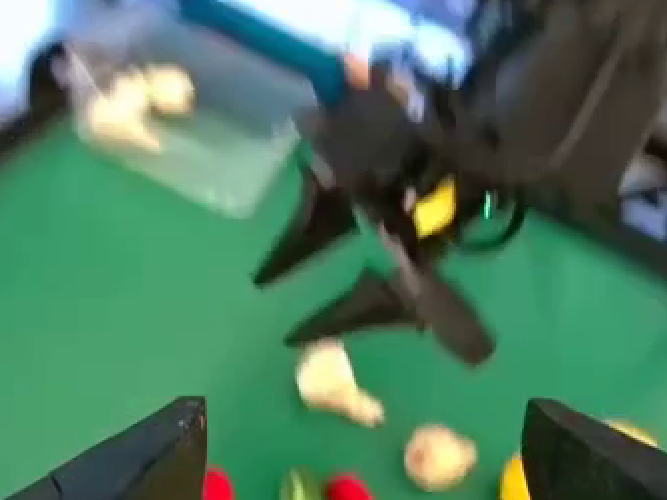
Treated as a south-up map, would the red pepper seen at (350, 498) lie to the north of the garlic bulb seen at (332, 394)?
yes
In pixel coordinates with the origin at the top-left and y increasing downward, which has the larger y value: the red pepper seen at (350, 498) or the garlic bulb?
the red pepper
